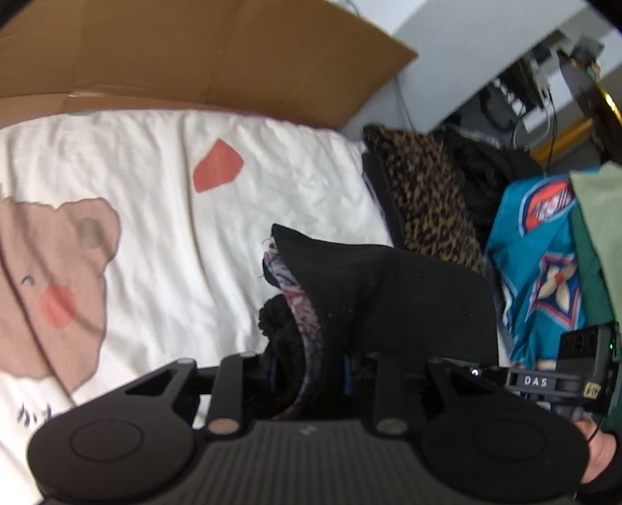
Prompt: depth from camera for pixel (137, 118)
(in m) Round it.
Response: 0.27 m

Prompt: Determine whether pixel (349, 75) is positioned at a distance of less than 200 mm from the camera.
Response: no

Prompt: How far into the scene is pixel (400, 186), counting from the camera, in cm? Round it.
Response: 38 cm

